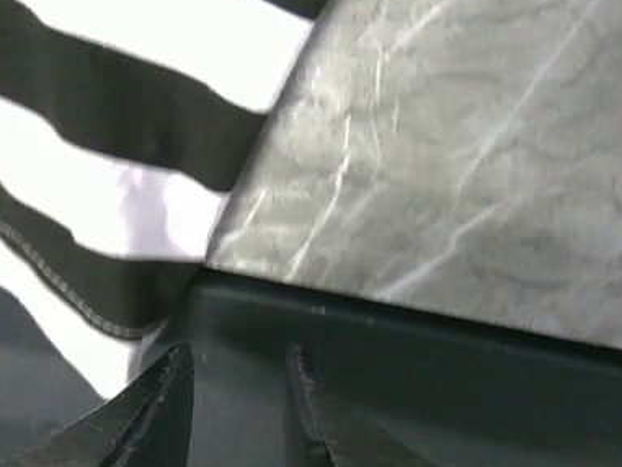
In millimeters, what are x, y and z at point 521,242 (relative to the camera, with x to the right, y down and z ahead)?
(42, 2, 132)

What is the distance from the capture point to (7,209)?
141 mm

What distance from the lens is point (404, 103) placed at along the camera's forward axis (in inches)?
4.91

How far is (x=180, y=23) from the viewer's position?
0.122 meters

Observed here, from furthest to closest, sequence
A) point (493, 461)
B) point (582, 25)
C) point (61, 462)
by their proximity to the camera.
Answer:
point (493, 461) → point (582, 25) → point (61, 462)

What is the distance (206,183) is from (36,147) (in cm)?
3.6

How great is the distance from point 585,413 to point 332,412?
74mm

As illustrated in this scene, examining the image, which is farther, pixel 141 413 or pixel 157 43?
pixel 157 43

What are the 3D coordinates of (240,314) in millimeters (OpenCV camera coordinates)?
(-17, 20, 153)

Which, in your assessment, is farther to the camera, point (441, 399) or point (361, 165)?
point (441, 399)

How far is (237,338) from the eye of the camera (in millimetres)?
157

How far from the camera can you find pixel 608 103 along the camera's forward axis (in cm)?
11.8

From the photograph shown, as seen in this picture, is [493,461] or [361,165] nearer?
[361,165]

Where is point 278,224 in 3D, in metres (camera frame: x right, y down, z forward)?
(-0.007, -0.002, 0.142)

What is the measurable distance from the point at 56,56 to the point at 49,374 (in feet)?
0.308

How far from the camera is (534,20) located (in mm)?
114

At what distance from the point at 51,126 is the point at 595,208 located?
0.355ft

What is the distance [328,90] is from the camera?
0.415ft

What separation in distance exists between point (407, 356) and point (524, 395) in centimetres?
2.8

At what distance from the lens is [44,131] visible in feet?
0.427

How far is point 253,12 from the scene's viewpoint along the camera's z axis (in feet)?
0.386

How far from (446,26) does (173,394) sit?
82 millimetres

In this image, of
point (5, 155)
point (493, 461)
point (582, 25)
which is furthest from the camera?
point (493, 461)
